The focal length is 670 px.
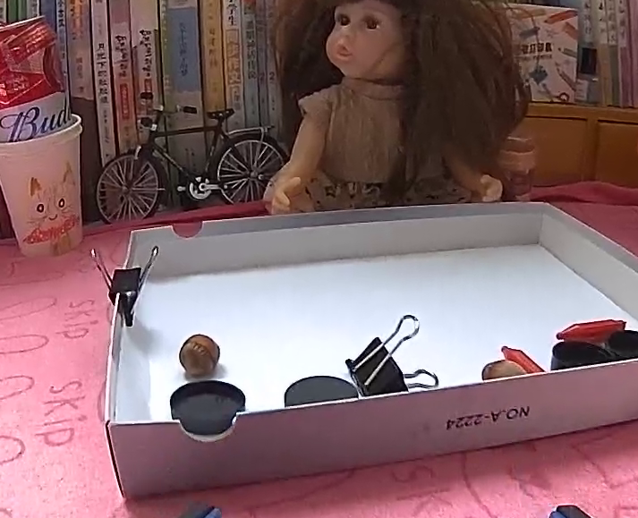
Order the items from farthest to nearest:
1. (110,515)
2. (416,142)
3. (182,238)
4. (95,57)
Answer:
(95,57) → (416,142) → (182,238) → (110,515)

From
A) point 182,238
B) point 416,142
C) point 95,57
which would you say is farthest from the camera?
point 95,57

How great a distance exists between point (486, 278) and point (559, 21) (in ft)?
1.050

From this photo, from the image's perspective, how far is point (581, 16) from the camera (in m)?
0.610

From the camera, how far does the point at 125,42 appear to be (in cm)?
55.2

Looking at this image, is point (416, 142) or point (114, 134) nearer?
point (416, 142)

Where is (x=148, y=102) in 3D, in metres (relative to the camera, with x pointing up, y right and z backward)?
(0.140, -0.150, -0.567)

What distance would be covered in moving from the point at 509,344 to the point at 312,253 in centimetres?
16.1

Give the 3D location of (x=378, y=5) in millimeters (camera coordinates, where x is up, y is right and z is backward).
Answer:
(189, 40, -471)

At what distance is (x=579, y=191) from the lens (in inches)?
24.61

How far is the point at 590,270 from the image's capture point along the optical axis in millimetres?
428

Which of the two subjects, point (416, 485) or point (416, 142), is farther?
point (416, 142)

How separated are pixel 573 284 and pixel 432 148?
15.0 centimetres

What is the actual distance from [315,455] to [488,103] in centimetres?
33.0

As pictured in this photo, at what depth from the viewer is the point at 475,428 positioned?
0.845 feet

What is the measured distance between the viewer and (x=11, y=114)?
447 millimetres

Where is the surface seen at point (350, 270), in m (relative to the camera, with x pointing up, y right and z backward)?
(-0.007, 0.021, -0.442)

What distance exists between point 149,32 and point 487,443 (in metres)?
0.456

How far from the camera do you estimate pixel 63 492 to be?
243 millimetres

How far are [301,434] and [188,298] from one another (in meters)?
0.186

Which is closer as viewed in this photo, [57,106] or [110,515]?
[110,515]

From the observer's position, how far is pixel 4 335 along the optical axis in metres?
0.373

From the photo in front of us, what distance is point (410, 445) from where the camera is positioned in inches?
9.98
